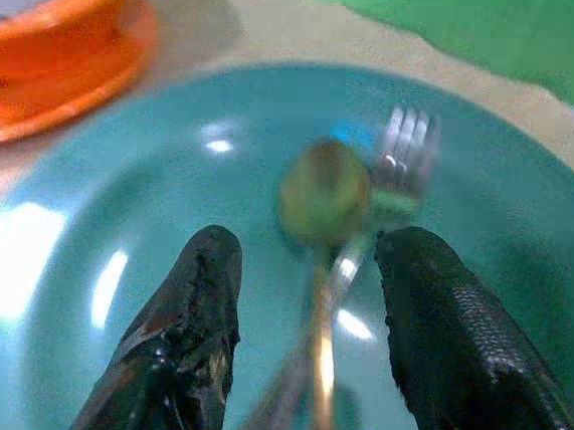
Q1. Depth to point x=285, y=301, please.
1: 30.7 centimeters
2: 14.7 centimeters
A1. 2

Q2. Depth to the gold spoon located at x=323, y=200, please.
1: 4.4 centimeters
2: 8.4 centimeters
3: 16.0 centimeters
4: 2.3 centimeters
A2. 3

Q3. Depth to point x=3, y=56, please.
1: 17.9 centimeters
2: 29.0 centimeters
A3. 1

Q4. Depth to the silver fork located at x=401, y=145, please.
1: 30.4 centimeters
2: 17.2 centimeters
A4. 2

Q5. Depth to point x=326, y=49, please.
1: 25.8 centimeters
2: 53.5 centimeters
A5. 1

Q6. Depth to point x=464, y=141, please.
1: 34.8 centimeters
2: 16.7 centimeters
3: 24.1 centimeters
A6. 2

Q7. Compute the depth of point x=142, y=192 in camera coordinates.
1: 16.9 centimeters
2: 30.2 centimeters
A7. 1

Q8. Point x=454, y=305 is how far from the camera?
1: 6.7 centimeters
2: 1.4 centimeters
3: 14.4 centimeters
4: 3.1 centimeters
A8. 1

